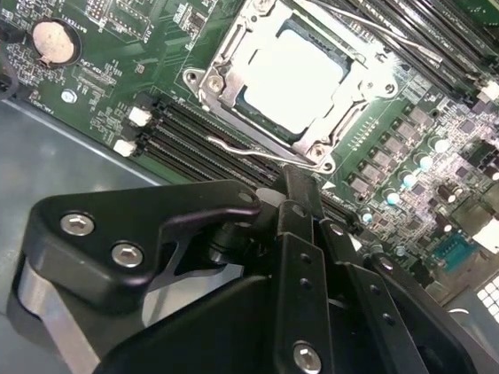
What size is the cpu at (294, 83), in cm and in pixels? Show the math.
True span ≈ 4.9 cm
Edge pixels: (254, 56), (329, 107)
Span in pixels = √((329 - 254)² + (107 - 56)²) = 91 px
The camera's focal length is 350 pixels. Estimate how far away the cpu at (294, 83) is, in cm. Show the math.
Depth = focal length × true span / span in pixels = 350 × 4.9 / 91 = 18.8 cm
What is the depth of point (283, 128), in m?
0.206
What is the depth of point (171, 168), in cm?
21.7
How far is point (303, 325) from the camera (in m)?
0.070
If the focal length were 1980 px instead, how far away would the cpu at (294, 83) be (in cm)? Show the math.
Depth = focal length × true span / span in pixels = 1980 × 4.9 / 91 = 106.6 cm
